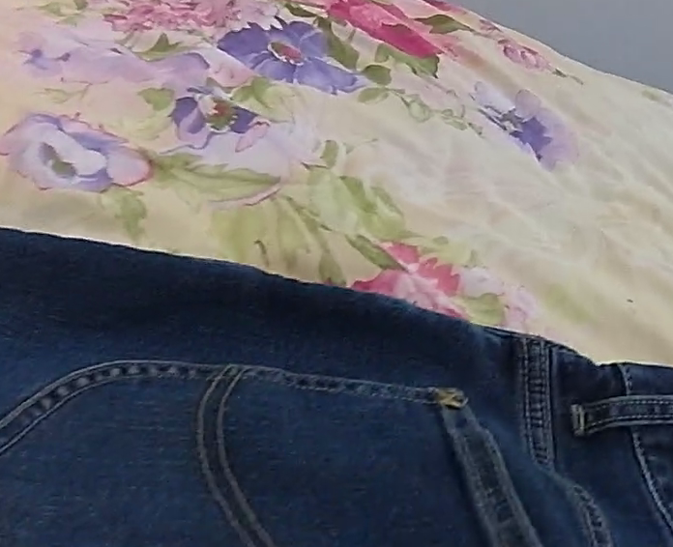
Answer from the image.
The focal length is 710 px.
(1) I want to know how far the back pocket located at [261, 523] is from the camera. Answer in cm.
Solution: around 20.2 centimetres
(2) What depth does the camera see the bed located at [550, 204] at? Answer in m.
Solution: around 0.430 metres
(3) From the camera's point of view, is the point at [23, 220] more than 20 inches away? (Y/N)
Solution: N
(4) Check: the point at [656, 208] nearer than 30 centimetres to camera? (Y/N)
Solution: N
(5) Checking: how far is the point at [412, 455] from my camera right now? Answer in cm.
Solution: around 23.5 centimetres
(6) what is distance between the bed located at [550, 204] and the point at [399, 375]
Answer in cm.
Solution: around 21.7 centimetres
